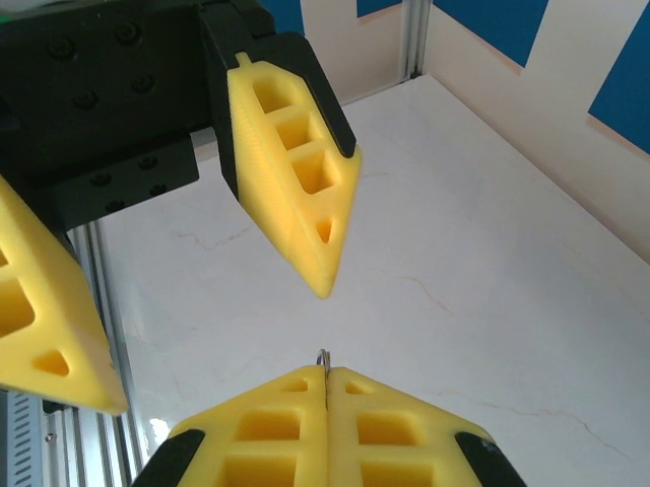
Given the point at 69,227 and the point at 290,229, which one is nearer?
the point at 290,229

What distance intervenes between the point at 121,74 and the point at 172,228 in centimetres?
59.2

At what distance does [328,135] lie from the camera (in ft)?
0.359

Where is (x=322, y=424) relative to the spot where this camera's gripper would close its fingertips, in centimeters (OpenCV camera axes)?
(-0.1, -0.4, -2.8)

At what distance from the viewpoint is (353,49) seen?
792mm

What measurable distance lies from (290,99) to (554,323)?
0.530 metres

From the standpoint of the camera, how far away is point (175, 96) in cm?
12.4

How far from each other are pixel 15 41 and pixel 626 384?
0.610 m

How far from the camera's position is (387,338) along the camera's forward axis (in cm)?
52.8

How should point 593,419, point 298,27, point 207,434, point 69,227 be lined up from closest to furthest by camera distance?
1. point 207,434
2. point 69,227
3. point 593,419
4. point 298,27

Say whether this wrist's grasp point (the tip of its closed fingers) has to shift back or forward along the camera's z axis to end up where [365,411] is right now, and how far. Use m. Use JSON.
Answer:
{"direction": "back", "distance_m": 0.023}

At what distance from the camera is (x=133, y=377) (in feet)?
1.737

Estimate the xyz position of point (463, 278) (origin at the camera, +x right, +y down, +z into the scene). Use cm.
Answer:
(20.0, 5.0, 56.6)

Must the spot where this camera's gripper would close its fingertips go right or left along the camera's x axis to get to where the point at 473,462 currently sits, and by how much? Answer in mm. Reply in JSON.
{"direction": "right", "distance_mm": 20}

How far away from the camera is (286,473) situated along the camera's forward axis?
0.194 feet

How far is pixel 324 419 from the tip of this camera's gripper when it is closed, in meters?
0.027

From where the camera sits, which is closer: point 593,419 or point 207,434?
point 207,434

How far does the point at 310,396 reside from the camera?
0.075 meters

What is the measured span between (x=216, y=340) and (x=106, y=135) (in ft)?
1.526

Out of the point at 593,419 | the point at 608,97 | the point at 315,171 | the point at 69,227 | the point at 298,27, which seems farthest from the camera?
the point at 298,27

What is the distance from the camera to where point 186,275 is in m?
0.612

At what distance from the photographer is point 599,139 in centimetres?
54.6

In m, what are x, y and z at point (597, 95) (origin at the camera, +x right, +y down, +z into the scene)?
(0.365, -0.196, 0.524)

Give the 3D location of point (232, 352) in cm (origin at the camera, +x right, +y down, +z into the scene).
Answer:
(-12.2, 14.7, 53.7)

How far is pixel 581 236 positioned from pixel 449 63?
41.3cm

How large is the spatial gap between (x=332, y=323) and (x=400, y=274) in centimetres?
12.3
